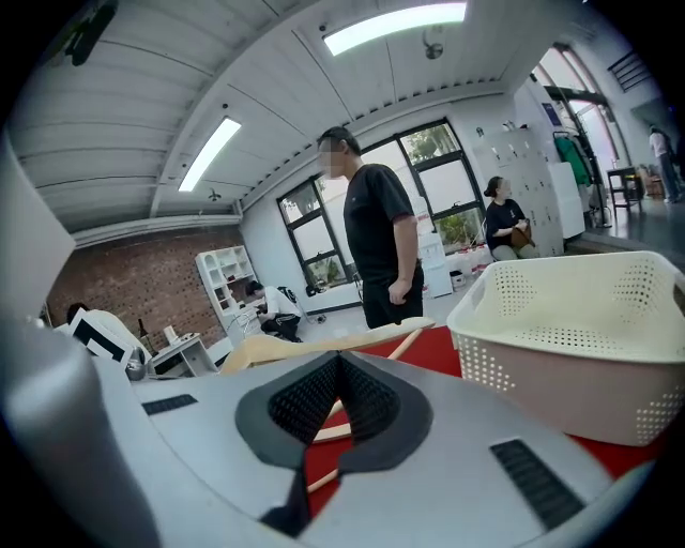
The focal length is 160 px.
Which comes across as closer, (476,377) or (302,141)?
(476,377)

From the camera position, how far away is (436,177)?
7.128 feet

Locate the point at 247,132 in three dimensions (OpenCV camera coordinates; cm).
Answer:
(-118.4, -178.7, 151.1)

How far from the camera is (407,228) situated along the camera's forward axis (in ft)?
1.954

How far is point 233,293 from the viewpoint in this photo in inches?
114.05

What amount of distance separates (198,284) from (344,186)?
127.08 inches

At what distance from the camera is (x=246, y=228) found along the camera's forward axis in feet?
11.348

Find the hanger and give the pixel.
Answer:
[320,346]

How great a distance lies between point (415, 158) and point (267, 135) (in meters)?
2.305

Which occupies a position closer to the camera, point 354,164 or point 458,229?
point 354,164

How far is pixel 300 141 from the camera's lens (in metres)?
2.139

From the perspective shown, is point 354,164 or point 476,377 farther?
point 354,164

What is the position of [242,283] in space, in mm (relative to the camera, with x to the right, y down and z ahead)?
(-2087, 242, 3138)

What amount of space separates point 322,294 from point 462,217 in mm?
2874

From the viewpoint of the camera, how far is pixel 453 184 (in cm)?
210.5

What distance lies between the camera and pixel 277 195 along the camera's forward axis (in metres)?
3.119

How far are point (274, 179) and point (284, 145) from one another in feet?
2.618

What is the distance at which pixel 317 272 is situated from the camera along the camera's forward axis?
340.2 cm
